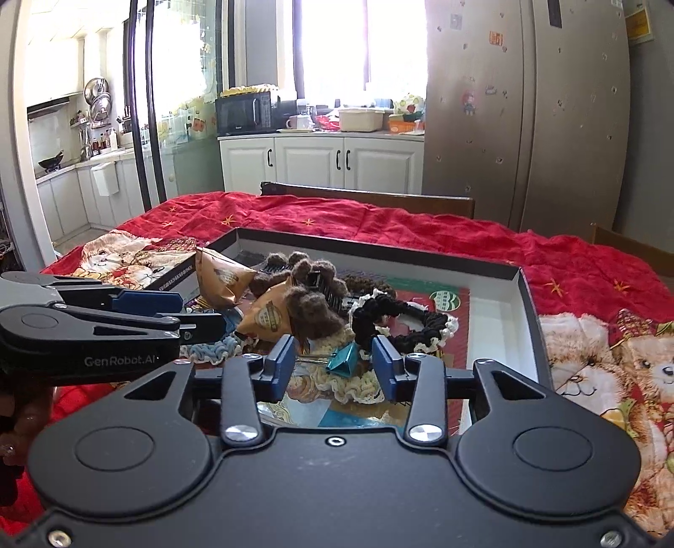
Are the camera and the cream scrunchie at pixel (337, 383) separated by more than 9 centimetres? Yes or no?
Yes

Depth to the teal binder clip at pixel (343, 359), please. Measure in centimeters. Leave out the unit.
18.8

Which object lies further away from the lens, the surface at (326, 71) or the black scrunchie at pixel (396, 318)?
surface at (326, 71)

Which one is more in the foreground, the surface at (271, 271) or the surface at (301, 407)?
surface at (301, 407)

